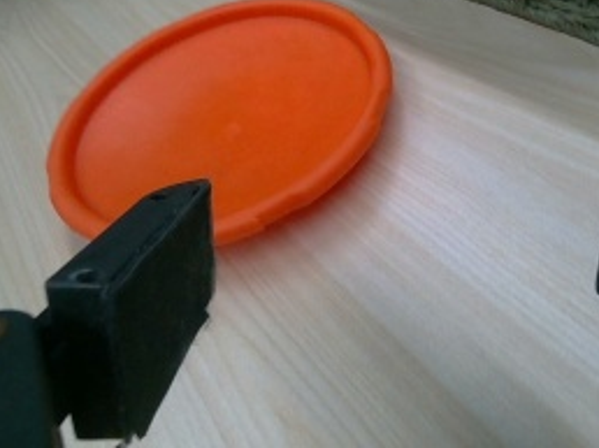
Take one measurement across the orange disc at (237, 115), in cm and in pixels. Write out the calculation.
True span ≈ 15.0 cm
Opposite edges: (57, 206), (381, 44)
Span in pixels = √((381 − 57)² + (206 − 44)²) = 362 px
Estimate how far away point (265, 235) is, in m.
0.190
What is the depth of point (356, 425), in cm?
14.0
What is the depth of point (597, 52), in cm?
20.4
